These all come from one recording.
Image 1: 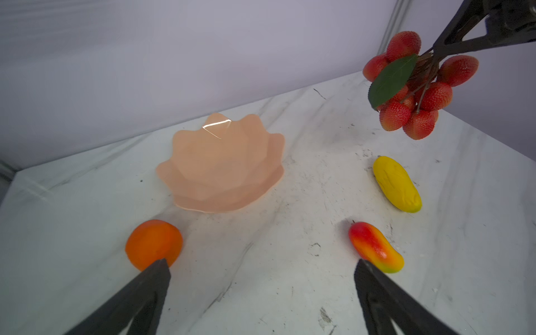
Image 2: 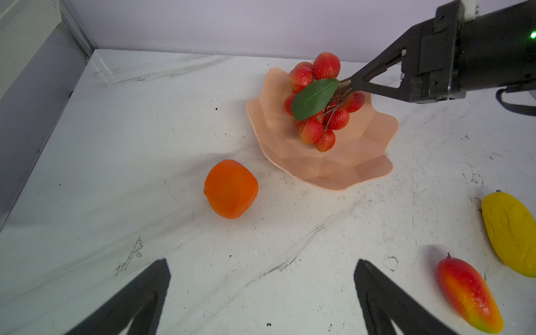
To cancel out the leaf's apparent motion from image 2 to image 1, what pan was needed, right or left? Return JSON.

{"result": "right"}

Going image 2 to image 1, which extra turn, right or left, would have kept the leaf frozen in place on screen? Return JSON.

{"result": "right"}

